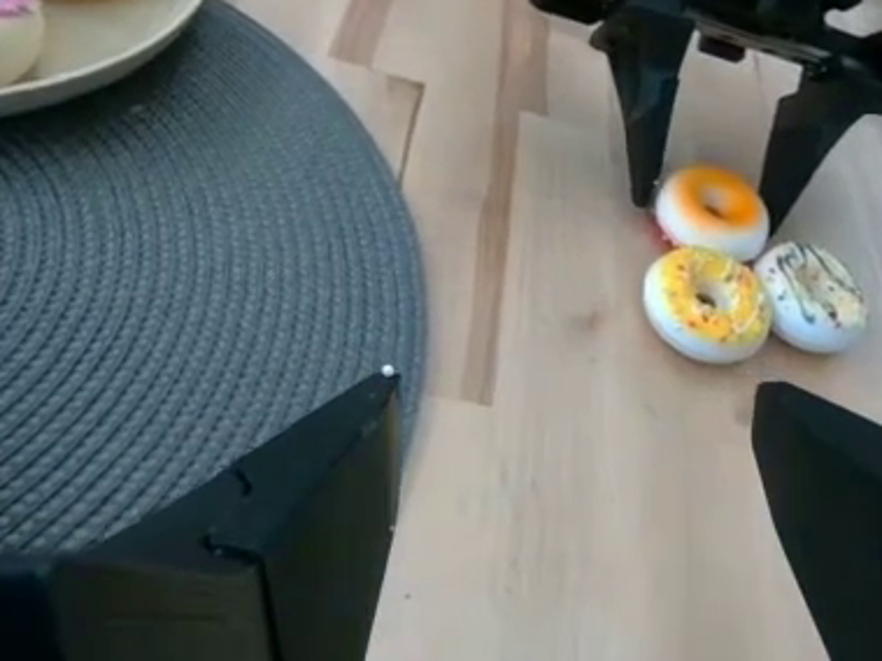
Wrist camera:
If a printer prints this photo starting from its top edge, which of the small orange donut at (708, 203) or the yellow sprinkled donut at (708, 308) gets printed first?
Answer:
The small orange donut
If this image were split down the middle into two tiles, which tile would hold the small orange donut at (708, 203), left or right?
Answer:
Right
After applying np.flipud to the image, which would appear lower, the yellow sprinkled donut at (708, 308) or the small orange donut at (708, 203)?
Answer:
The small orange donut
